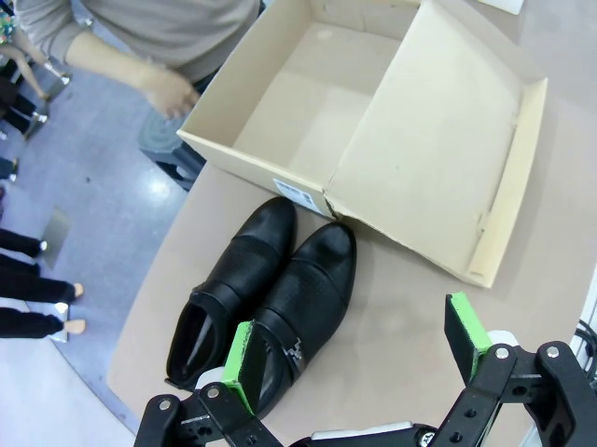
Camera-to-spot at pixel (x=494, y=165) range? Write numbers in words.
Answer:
forty centimetres
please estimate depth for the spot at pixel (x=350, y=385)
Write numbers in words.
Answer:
thirty-nine centimetres
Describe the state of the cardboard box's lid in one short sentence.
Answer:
The lid of the box is open.
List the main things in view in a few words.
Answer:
Black shoes, cardboard box, table, gripper, people
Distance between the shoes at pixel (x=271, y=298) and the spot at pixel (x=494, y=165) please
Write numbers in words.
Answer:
thirty-four centimetres
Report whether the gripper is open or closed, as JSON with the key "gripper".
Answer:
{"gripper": "open"}
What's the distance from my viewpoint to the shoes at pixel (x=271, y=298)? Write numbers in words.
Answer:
thirty-eight centimetres
